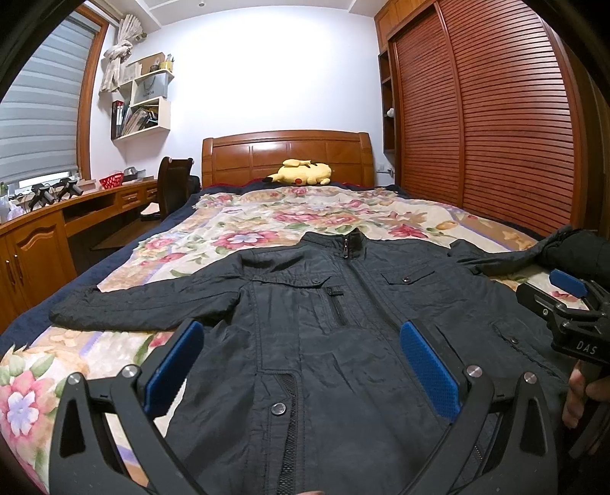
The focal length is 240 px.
Question: Does the spot at pixel (493, 218) lie farther from the camera than the spot at pixel (290, 265)? Return a boolean.
Answer: True

Question: i need the depth for the spot at pixel (307, 249)
Answer: Close to 21.5 in.

Question: Can you tell how far the spot at pixel (462, 347) is from the camera?
Answer: Its depth is about 8.5 in.

Question: I'd like to know the distance between the spot at pixel (368, 278) and the spot at pixel (493, 218).
Answer: approx 32.9 in

